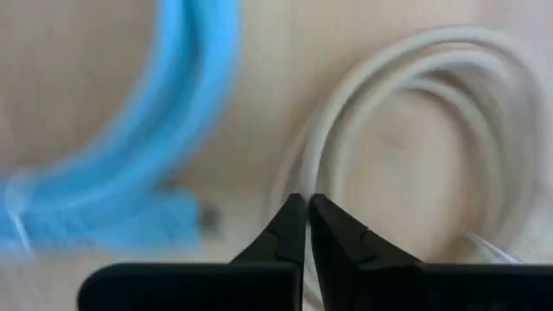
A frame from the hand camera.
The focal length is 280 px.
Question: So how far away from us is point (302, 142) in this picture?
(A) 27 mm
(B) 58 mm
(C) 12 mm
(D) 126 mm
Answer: D

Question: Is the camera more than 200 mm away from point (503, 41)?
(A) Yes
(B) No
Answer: B

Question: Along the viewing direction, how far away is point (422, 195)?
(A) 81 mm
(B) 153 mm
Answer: B

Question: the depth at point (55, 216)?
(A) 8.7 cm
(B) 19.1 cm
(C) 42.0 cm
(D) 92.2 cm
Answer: A

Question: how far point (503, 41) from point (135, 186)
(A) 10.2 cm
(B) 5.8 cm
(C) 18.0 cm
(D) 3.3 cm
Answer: C

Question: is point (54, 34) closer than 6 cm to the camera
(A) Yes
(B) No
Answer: B

